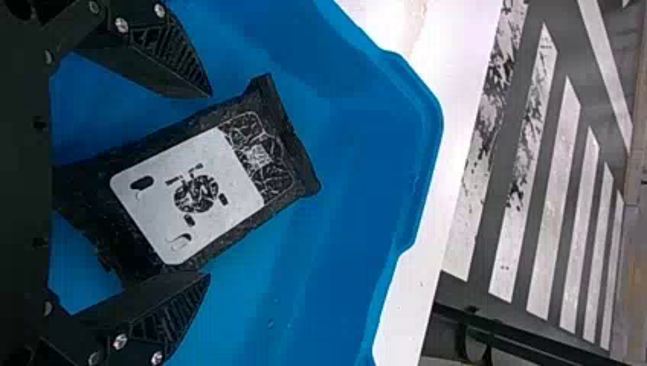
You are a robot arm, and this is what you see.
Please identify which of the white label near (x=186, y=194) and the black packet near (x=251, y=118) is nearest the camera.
Between the white label near (x=186, y=194) and the black packet near (x=251, y=118), the one closer to the camera is the white label.

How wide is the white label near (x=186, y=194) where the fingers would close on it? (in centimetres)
The white label near (x=186, y=194) is approximately 6.3 cm in width.

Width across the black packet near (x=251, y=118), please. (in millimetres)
The real width of the black packet near (x=251, y=118) is roughly 77 mm.

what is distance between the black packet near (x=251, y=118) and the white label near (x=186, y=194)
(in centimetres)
The actual distance between the black packet near (x=251, y=118) and the white label near (x=186, y=194) is close to 6.2 cm.

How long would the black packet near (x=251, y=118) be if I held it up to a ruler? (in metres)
Lengthwise, the black packet near (x=251, y=118) comes in at around 0.132 m.

